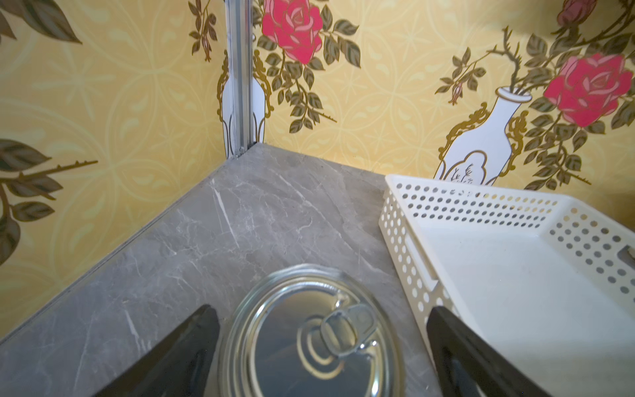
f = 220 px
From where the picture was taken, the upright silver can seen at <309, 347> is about 4.2 inches away.
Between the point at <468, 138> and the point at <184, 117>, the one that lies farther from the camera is the point at <468, 138>.
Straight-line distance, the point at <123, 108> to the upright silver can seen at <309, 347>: 13.1 inches.
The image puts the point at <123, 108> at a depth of 10.7 inches.
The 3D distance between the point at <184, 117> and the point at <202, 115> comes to 1.8 inches.
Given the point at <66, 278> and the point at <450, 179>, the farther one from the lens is the point at <450, 179>.
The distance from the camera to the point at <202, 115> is 16.3 inches.
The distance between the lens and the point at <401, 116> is 18.8 inches.
